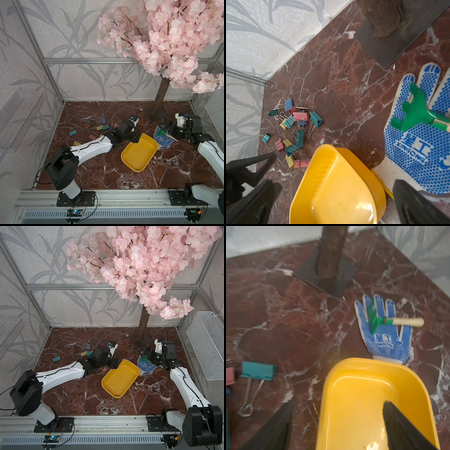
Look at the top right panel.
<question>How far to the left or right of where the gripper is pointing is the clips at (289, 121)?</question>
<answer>Left: 6.7 inches</answer>
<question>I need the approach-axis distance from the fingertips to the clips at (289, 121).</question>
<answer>About 14.1 inches</answer>
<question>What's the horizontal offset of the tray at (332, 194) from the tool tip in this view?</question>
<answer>Left: 0.1 inches</answer>
